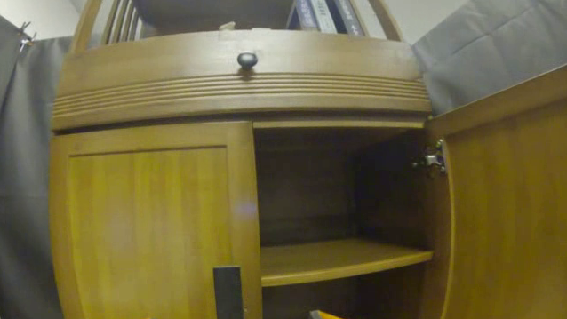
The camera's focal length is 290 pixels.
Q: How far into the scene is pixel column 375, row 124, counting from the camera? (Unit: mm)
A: Roughly 411mm.
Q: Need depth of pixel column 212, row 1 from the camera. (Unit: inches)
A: Roughly 29.5in.
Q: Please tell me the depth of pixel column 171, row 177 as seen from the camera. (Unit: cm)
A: Roughly 33.4cm.
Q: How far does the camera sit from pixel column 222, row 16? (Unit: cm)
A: Roughly 82.7cm.
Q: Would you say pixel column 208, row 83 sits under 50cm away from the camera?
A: Yes.
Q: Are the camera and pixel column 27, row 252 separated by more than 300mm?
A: Yes.
